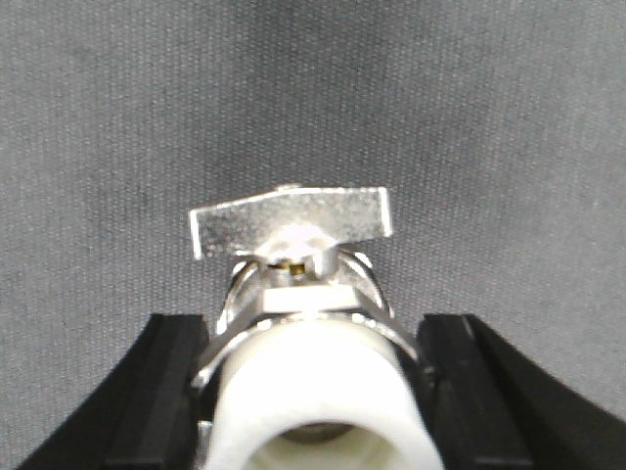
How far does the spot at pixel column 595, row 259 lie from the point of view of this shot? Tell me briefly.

7in.

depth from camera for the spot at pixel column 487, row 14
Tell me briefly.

That's 6in.

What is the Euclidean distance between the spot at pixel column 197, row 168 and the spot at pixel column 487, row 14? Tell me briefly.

It comes to 4in.

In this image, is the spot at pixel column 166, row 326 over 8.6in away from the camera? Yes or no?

no

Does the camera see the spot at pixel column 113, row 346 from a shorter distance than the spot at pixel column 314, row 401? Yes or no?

no

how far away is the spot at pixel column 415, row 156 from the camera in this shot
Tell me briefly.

Depth: 7in.

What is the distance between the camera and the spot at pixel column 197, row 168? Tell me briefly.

6in.

